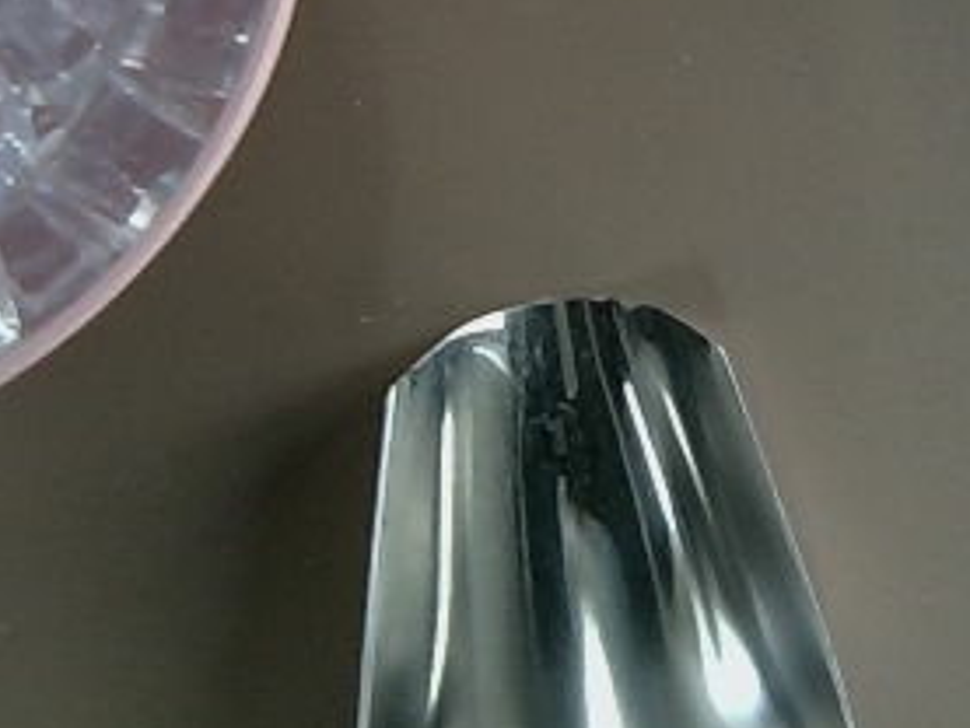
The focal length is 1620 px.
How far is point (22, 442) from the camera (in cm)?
34.6
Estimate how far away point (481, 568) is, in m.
0.326
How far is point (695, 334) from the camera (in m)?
0.340
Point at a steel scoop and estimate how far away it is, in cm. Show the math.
Pixel: (604, 719)
Edges: (365, 651), (831, 651)
Size in the image = 831 - 365 = 466 px
Real size ≈ 9.3 cm
Distance from the camera = focal length × real size / size in the image = 1620 × 9.3 / 466 = 32.3 cm
